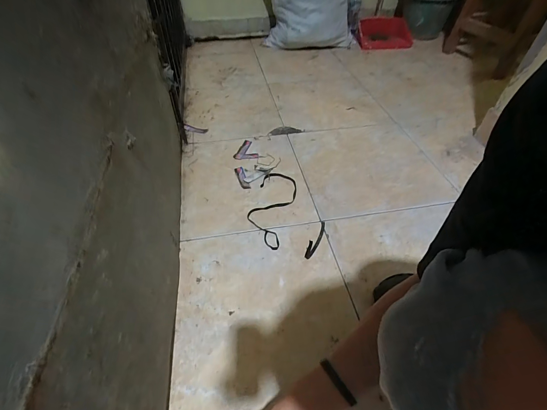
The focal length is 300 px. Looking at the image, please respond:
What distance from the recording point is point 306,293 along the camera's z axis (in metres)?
0.604

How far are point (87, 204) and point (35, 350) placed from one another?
130 millimetres

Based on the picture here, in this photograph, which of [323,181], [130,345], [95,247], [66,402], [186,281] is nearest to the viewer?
[66,402]

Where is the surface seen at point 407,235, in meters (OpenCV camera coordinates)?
(0.318, 0.073, 0.708)

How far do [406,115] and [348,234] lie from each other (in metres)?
0.679

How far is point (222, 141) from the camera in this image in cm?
96.3

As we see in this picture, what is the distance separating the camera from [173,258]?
24.01 inches

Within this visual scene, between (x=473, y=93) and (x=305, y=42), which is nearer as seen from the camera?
(x=473, y=93)

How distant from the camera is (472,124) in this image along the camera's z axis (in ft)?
3.616

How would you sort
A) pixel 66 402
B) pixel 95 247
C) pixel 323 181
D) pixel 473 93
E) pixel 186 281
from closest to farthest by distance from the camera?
pixel 66 402 < pixel 95 247 < pixel 186 281 < pixel 323 181 < pixel 473 93

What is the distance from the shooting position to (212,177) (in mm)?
858

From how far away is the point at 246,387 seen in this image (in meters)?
0.493

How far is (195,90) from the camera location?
4.038 feet

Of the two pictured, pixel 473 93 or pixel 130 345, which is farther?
pixel 473 93

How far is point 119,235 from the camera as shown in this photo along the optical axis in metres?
0.343

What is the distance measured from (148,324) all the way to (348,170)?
0.669 m

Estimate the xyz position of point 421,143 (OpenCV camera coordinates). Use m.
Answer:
(0.498, -0.208, 1.002)

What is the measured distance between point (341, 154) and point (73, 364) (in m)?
0.852

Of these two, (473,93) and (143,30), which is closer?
(143,30)

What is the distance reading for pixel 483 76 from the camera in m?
1.370

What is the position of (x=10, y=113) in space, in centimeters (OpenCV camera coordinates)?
(-16.7, -5.8, 19.0)

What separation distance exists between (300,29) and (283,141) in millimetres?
1003

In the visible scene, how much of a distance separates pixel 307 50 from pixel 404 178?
1106 mm
